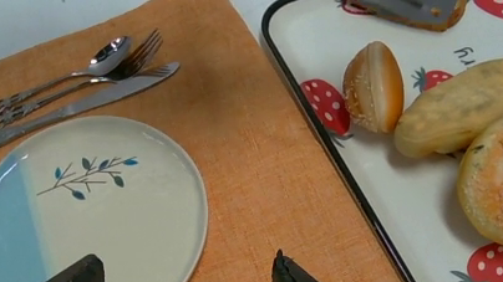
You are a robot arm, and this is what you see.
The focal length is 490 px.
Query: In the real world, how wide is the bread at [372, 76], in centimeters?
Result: 4.7 cm
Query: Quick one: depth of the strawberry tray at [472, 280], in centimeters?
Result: 35.6 cm
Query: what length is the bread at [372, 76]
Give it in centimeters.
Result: 7.6 cm
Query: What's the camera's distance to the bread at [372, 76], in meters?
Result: 0.391 m
